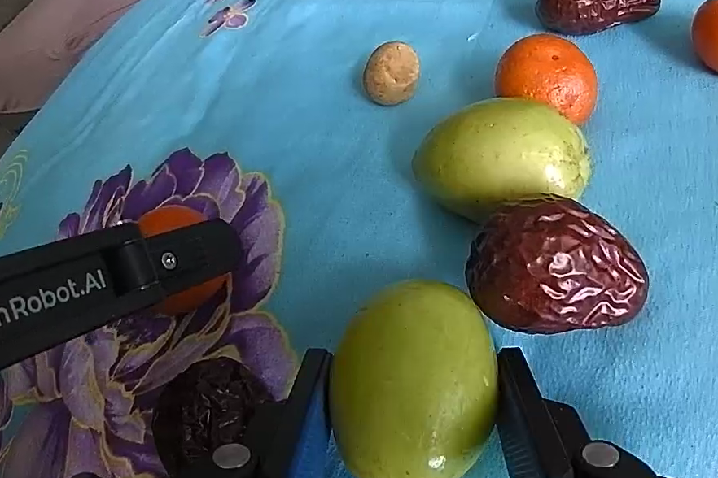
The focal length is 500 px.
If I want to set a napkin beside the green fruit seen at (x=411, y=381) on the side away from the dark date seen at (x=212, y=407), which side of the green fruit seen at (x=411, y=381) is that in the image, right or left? Right.
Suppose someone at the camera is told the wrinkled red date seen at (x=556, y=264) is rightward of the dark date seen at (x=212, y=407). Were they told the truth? Yes.
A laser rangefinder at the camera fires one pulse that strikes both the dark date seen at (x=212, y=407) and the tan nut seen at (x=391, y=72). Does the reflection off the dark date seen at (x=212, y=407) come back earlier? Yes.
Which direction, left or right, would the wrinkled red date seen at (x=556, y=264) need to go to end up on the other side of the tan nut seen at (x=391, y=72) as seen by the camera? Left.
